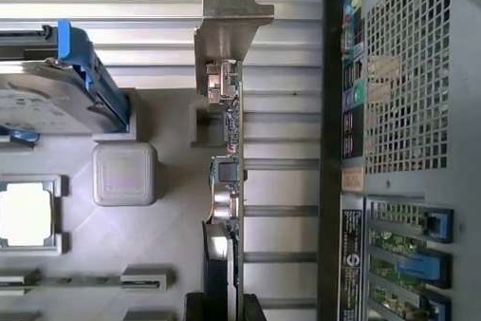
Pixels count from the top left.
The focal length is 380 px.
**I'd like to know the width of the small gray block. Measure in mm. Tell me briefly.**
Roughly 28 mm.

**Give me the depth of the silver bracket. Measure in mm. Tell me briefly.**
The camera is 125 mm from the silver bracket.

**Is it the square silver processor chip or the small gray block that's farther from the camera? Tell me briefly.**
Probably the square silver processor chip.

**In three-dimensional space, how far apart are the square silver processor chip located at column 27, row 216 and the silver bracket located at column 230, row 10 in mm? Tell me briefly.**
Roughly 237 mm in a straight line.

